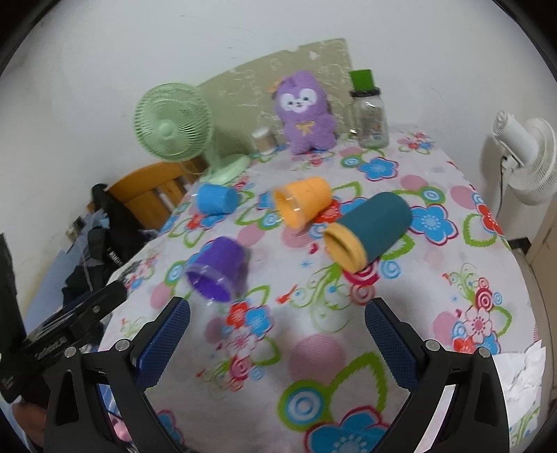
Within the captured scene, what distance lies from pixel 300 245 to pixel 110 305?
25.0 centimetres

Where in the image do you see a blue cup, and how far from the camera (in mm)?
[216,199], 411 mm

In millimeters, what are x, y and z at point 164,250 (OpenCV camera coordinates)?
(-256, 27, 440)

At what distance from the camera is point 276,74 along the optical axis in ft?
1.516

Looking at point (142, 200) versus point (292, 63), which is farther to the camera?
point (142, 200)

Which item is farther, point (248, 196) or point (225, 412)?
point (248, 196)

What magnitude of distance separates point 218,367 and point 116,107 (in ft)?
3.081

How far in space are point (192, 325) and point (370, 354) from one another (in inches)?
9.25

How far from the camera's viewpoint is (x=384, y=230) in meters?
0.220

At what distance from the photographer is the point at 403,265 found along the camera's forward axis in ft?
0.737

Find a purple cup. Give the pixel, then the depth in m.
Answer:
(218, 274), 0.239 m

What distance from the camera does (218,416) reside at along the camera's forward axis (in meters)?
0.169

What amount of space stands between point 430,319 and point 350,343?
9.0 cm

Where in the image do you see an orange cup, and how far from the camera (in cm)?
(302, 206), 28.7 cm

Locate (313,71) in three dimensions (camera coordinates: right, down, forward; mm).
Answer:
(98, -444, 438)

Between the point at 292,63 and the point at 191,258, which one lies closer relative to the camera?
the point at 191,258

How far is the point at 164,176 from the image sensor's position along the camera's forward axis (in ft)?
2.429

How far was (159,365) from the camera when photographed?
7.1cm

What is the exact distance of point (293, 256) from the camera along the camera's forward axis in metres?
0.299

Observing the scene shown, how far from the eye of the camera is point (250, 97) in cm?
52.2
